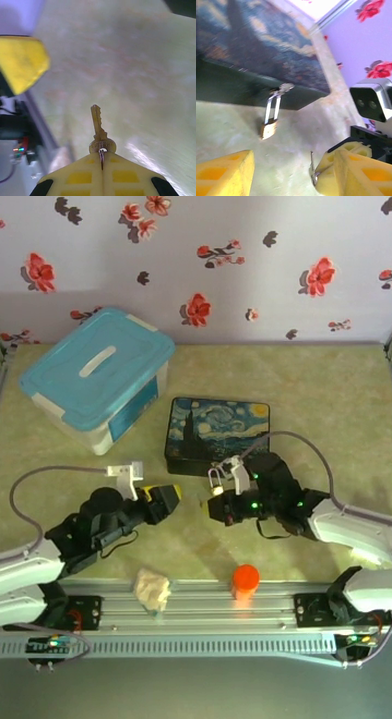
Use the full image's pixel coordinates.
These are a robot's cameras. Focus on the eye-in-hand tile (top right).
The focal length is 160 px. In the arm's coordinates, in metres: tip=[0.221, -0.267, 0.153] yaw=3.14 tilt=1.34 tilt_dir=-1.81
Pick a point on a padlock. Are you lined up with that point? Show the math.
Padlock: at (268, 129)
Spot straight below the gripper: (202, 186)
Error right in the image ≈ 0.060 m
Error up in the image ≈ 0.086 m
Image right, in the arm's axes = (cos(yaw), sin(yaw)) = (cos(3.14), sin(3.14)) = (-1.000, 0.002)
Image up, in the arm's axes = (-sin(yaw), cos(yaw)) = (-0.002, -1.000)
Move = error right × image right + error up × image up = 0.060 × (-1.000, 0.002) + 0.086 × (-0.002, -1.000) = (-0.060, -0.086) m
New position = tip + move = (0.221, -0.267) + (-0.060, -0.086) = (0.161, -0.353) m
Length of the move = √((-0.060)² + (-0.086)²) = 0.105 m
Lined up (within 0.02 m)? 0.105 ≥ 0.02, so no
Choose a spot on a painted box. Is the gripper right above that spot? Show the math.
Painted box: at (247, 61)
Spot straight below the gripper: (202, 186)
Error right in the image ≈ -0.027 m, ignoring height (the point only appears right of the landing spot because of the viewpoint)
Error up in the image ≈ 0.106 m
Image right, in the arm's axes = (cos(yaw), sin(yaw)) = (cos(3.14), sin(3.14)) = (-1.000, 0.002)
Image up, in the arm's axes = (-sin(yaw), cos(yaw)) = (-0.002, -1.000)
Move = error right × image right + error up × image up = -0.027 × (-1.000, 0.002) + 0.106 × (-0.002, -1.000) = (0.027, -0.106) m
New position = tip + move = (0.221, -0.267) + (0.027, -0.106) = (0.248, -0.373) m
Length of the move = √(0.027² + (-0.106)²) = 0.109 m
Lined up (within 0.02 m)? 0.109 ≥ 0.02, so no
